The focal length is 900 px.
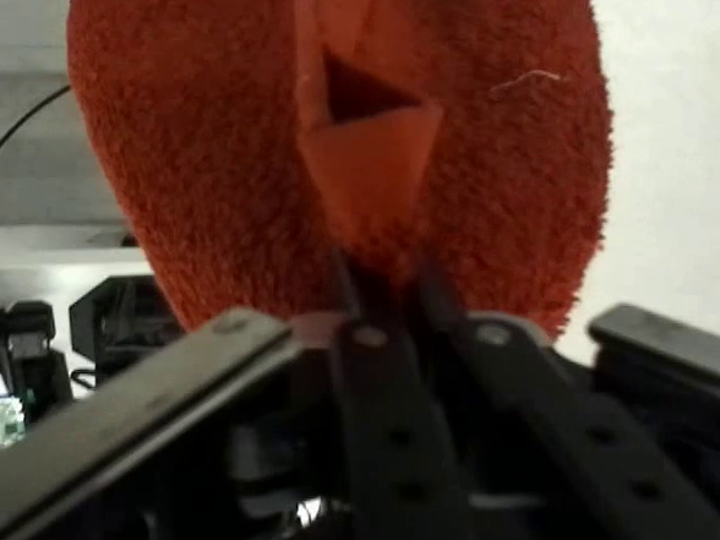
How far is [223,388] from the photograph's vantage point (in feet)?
0.36

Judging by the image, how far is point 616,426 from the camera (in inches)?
4.10

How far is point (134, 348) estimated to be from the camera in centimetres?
85.0

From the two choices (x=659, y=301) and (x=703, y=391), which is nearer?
(x=703, y=391)

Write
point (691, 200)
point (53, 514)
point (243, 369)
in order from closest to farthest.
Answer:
point (53, 514)
point (243, 369)
point (691, 200)

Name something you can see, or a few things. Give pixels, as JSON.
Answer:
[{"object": "towel", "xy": [207, 86]}]

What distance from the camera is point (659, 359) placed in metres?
0.12

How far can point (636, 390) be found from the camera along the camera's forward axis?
0.417ft

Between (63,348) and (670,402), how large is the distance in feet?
2.94

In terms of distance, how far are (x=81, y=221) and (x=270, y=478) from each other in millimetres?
1576

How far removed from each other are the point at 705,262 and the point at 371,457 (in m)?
1.99

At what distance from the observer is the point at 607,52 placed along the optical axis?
156.0 cm

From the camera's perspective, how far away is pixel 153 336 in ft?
2.80

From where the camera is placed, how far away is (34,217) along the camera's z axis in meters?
1.58

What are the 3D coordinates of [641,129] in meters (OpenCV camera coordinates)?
(0.497, -0.256, 1.690)

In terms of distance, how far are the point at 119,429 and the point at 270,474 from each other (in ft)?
0.08

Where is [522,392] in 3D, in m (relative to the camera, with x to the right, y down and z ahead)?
(0.019, 0.014, 0.112)

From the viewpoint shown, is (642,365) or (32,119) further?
(32,119)
